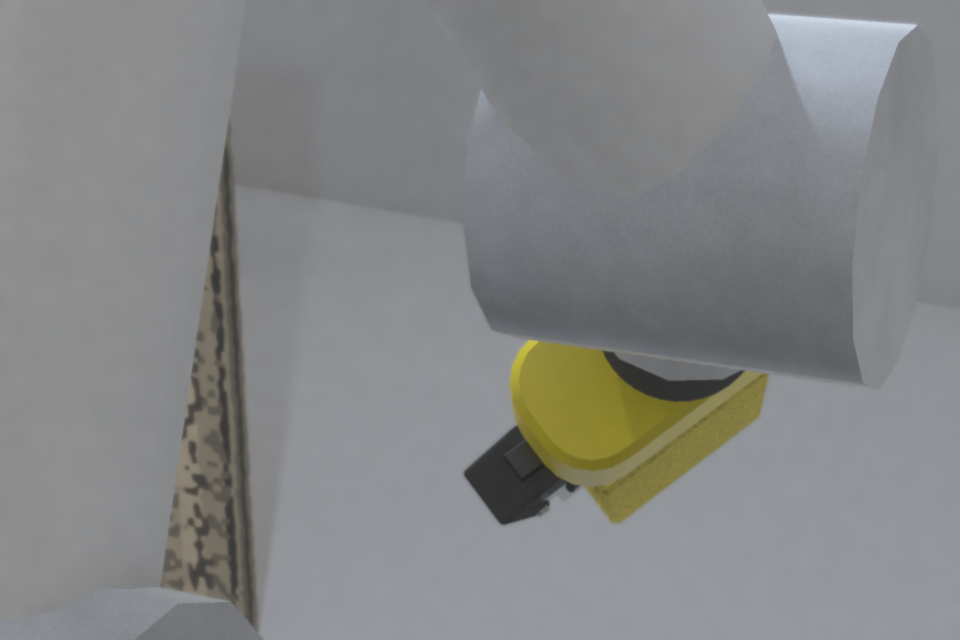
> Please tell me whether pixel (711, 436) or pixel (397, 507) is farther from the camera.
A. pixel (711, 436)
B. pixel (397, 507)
B.
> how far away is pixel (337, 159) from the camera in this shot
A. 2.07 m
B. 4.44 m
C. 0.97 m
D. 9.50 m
B.
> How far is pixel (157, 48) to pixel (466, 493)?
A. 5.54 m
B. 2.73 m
B.
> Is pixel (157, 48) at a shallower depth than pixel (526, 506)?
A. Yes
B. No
A.
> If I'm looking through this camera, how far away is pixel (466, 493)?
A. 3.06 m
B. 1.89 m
A.
